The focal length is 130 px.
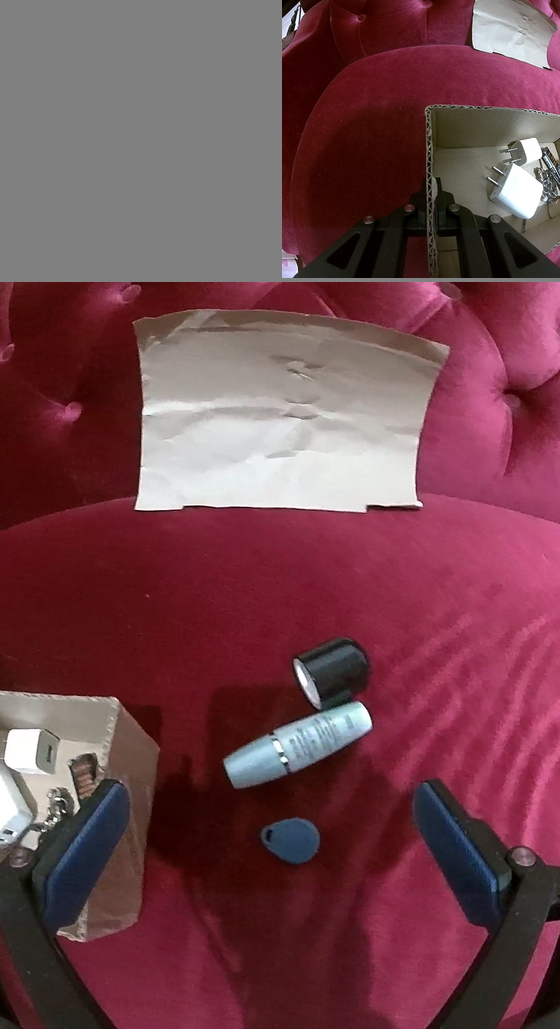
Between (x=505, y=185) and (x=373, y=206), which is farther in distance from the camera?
(x=373, y=206)

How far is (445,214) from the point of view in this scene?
0.071 m

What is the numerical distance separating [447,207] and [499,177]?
76mm

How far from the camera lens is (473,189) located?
0.396ft

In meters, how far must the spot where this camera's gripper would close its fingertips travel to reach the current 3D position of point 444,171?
0.019

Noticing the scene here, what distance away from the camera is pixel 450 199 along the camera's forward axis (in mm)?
87

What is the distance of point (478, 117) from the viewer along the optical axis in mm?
97

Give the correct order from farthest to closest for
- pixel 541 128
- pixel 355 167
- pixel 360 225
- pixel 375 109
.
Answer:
pixel 375 109, pixel 355 167, pixel 541 128, pixel 360 225

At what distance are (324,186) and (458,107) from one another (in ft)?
0.620

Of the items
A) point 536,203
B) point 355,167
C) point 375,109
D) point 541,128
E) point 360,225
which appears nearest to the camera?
point 360,225

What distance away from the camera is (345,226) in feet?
0.367

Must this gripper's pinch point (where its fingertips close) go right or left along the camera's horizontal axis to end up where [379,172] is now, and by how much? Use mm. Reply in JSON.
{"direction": "left", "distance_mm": 56}

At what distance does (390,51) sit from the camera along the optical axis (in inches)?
11.58

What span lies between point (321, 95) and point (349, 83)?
9.0cm

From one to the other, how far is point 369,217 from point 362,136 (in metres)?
0.122

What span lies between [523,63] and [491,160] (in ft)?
1.029

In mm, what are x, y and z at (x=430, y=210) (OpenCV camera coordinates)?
(5, 41, 68)

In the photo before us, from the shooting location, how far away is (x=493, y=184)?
11.8 cm

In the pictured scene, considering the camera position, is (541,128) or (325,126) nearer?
(541,128)

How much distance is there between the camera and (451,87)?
0.641 feet

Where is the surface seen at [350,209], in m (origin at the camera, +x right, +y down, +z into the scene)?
(-0.084, 0.079, 0.122)

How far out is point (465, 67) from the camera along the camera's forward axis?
221mm

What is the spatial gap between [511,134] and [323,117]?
301 mm

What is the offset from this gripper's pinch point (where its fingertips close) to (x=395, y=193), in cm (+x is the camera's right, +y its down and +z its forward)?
(-3.6, 1.3, 0.1)

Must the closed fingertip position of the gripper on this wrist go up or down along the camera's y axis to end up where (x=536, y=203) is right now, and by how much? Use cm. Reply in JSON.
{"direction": "down", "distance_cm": 1.8}

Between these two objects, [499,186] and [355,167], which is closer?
[499,186]

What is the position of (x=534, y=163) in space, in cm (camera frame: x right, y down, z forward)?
(14.9, 2.9, 12.3)
